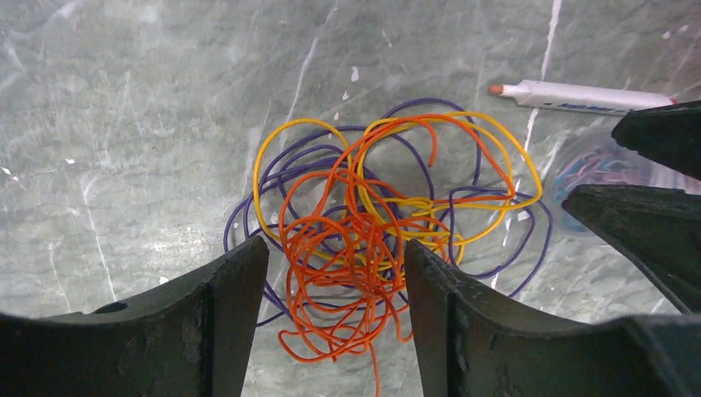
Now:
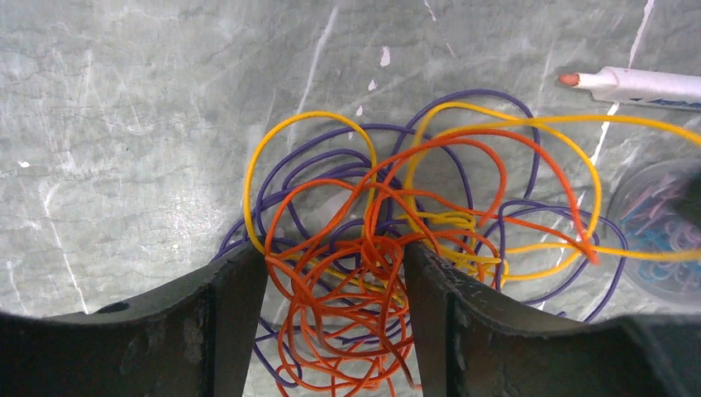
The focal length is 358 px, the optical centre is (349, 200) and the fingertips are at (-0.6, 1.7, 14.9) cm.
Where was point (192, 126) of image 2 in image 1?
[205, 129]
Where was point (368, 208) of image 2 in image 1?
[347, 193]
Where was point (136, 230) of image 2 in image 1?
[157, 215]
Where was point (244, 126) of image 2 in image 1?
[246, 129]
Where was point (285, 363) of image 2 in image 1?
[285, 330]
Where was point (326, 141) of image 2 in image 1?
[311, 140]
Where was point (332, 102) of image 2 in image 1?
[315, 109]
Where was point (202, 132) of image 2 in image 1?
[213, 134]
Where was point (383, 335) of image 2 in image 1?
[368, 304]
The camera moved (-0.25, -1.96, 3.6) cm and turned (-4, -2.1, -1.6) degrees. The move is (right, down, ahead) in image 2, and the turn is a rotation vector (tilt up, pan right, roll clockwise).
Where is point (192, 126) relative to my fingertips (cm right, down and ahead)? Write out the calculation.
Match in image 1: (205, 129)
Lens distortion: small
With the camera's turn undone = (205, 129) rotated by (4, 2.1, 1.6) degrees = (220, 100)
Disparity in x = 220 - 192 = 28 px
Pixels from centre = 220 - 349 = -129 px
Depth = (focal length × move right - pixels from centre × move ahead) / disparity = (358 × (-0.25) - (-129) × 3.6) / 28 = (-89.5 - (-464.4)) / 28 = 374.9 / 28 = 13.4 cm
Right of the camera = (x - centre x) × depth / focal length = (192 - 349) × 13.4 / 358 = -5.9 cm
Down from the camera = (y - centre y) × depth / focal length = (126 - 200) × 13.4 / 358 = -2.8 cm
Offset = (right, down, depth) - fingertips = (-5.9, -2.8, 13.4) - (-0.6, 1.7, 14.9) = (-5.3, -4.5, -1.5) cm
If I closed now, would that point be between the fingertips? no
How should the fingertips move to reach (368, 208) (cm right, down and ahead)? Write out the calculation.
Match in image 1: (347, 193)
Lens distortion: small
With the camera's turn undone = (347, 193) rotated by (4, 2.1, 1.6) degrees = (361, 168)
Disparity in y = 168 - 208 = -40 px
Pixels from centre = 168 - 200 = -32 px
Depth = (focal length × move down - pixels from centre × move ahead) / disparity = (358 × (-1.96) - (-32) × 3.6) / (-40) = (-701.68 - (-115.2)) / (-40) = -586.48 / (-40) = 14.7 cm
Right of the camera = (x - centre x) × depth / focal length = (368 - 349) × 14.7 / 358 = 0.8 cm
Down from the camera = (y - centre y) × depth / focal length = (208 - 200) × 14.7 / 358 = 0.3 cm
Offset = (right, down, depth) - fingertips = (0.8, 0.3, 14.7) - (-0.6, 1.7, 14.9) = (1.4, -1.4, -0.2) cm
If I closed now, would that point be between the fingertips? maybe
